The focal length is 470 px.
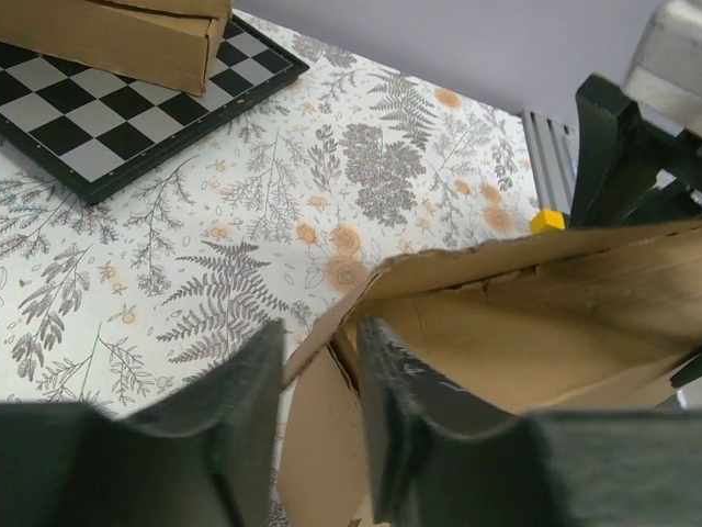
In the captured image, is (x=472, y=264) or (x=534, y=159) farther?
(x=534, y=159)

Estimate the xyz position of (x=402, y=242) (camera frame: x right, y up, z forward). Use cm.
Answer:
(5.1, 2.1, 47.9)

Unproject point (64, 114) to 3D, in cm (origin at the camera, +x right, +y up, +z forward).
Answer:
(-24.8, 12.8, 39.6)

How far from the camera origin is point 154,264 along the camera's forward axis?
369mm

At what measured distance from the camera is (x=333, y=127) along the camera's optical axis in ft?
1.78

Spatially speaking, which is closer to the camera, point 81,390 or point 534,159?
point 81,390

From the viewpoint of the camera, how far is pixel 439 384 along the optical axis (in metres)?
0.09

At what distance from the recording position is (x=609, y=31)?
2.092 ft

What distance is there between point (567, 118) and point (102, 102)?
652 mm

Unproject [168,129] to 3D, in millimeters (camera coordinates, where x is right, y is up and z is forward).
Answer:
(-169, 124, 428)

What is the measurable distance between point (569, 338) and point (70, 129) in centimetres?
40.7

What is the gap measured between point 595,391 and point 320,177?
1.166 feet

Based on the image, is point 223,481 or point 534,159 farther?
point 534,159

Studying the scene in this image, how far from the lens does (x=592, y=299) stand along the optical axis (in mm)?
216

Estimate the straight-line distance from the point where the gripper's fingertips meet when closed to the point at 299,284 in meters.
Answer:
0.26

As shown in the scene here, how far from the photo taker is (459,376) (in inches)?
7.01

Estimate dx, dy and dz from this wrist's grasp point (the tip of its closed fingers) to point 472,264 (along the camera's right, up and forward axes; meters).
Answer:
(0.054, 0.020, 0.030)

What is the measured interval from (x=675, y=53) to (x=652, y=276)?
143mm

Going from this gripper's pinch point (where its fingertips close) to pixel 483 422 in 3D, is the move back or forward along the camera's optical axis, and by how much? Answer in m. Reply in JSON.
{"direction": "back", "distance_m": 0.079}

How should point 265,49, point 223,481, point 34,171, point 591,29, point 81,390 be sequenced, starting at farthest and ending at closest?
point 591,29, point 265,49, point 34,171, point 81,390, point 223,481

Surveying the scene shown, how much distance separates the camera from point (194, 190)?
1.395ft

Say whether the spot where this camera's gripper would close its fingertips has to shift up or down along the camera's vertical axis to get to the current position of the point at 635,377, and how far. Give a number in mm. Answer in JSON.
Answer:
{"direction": "down", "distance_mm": 28}

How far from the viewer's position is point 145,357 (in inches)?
12.88

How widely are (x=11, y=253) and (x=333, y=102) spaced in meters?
0.38

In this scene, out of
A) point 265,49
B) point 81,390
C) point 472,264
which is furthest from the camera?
point 265,49

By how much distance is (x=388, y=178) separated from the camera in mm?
528

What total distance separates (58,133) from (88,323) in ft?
0.56
